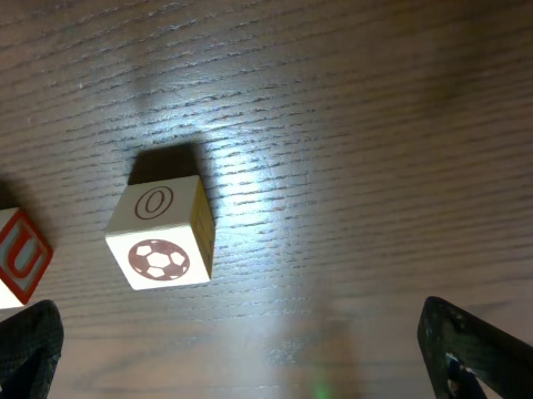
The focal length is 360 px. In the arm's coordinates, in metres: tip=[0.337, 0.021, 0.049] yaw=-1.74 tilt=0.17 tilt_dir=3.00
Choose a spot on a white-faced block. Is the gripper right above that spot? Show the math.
White-faced block: at (161, 225)
Going straight down, the gripper lands at: (233, 199)
Offset right in the picture ≈ -0.024 m
Offset up in the picture ≈ 0.008 m, after correcting for the viewing angle (in raw pixels, the point is below the landing spot)
Picture right, in the arm's axes = (cos(yaw), sin(yaw)) = (cos(-1.74), sin(-1.74)) = (-0.168, -0.986)
Picture up, in the arm's axes = (-sin(yaw), cos(yaw)) = (0.986, -0.168)
Move = offset right × picture right + offset up × picture up = -0.024 × (-0.168, -0.986) + 0.008 × (0.986, -0.168) = (0.012, 0.022) m
Goal = tip + move = (0.337, 0.021) + (0.012, 0.022) = (0.349, 0.043) m
Length of the move = √(0.012² + 0.022²) = 0.025 m
Lined up (within 0.02 m)? 0.025 ≥ 0.02, so no
